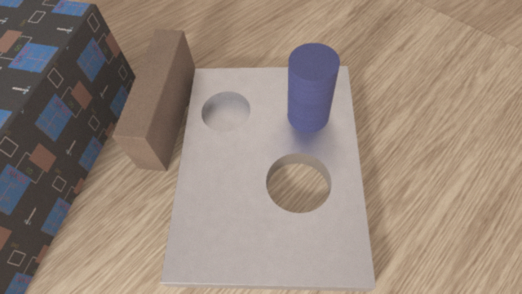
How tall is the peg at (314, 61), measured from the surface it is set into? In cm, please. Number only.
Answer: 6.9
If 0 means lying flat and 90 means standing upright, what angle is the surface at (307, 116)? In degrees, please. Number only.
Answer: 90
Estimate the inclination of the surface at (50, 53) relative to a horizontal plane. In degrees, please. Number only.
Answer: 0
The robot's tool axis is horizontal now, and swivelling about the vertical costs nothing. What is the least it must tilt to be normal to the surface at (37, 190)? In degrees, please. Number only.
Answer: 0
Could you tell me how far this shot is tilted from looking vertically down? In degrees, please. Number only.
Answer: 30
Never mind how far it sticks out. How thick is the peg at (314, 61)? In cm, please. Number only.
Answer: 3.8
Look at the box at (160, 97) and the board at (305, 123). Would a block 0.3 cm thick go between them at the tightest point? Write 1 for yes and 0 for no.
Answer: 1
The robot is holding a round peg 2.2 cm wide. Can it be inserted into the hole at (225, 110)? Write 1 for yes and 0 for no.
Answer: 1
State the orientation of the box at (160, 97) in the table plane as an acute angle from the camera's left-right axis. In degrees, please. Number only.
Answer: 82
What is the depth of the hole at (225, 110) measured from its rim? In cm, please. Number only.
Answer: 1.3
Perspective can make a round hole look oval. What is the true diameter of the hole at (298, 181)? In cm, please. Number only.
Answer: 5.4
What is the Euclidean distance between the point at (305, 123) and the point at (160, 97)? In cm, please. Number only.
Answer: 12.4
